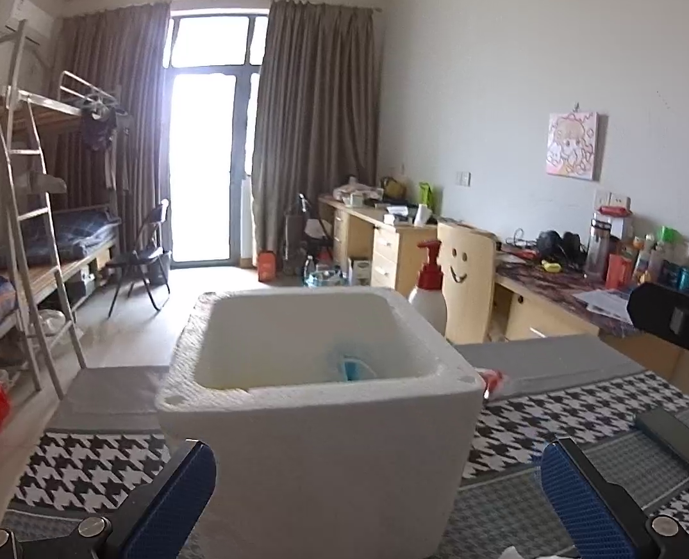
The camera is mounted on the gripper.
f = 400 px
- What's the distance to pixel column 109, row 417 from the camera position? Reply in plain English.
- Looks like 1.3 feet.
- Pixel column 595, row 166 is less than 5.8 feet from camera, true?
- yes
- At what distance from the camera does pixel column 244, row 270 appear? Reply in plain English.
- I'd say 12.2 feet.
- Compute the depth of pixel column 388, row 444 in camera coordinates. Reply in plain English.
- It's about 0.6 feet away.
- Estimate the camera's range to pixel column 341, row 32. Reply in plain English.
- 11.1 feet.
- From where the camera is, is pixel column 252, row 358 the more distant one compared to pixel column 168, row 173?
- no
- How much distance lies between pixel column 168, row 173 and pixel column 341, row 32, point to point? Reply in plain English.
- My estimate is 7.0 feet.
